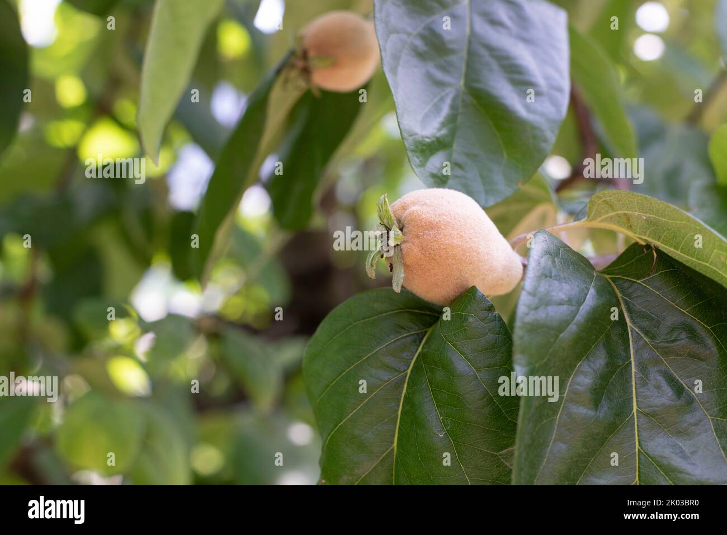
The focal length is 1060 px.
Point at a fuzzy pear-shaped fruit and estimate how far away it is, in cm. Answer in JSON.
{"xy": [452, 246], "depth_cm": 31.9}
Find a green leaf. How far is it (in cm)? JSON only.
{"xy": [231, 174], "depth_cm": 43.9}
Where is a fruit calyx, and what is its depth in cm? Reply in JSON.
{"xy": [387, 245], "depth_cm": 32.8}
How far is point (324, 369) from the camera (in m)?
0.351
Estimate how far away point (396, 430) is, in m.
0.340
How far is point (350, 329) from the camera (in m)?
0.351
